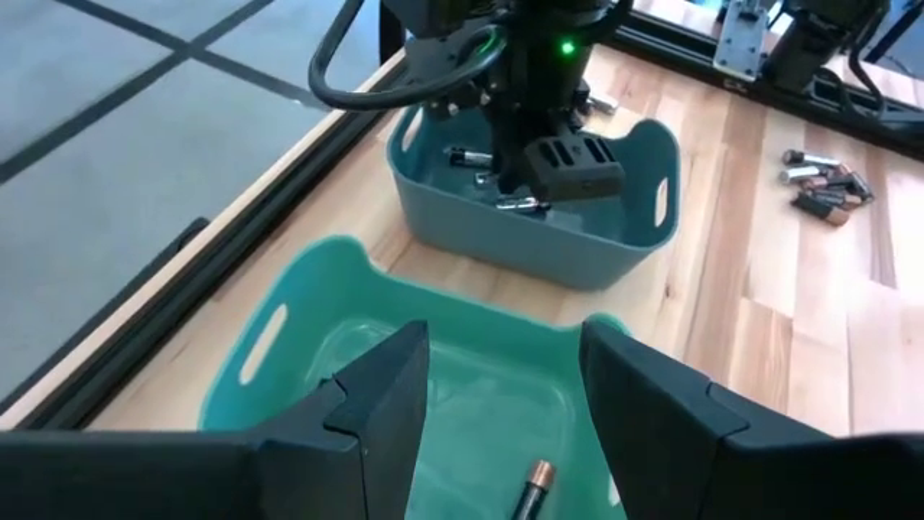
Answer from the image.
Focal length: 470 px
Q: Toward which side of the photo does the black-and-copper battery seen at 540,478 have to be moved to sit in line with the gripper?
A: Left
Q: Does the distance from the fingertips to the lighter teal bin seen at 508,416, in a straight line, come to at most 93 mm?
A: No
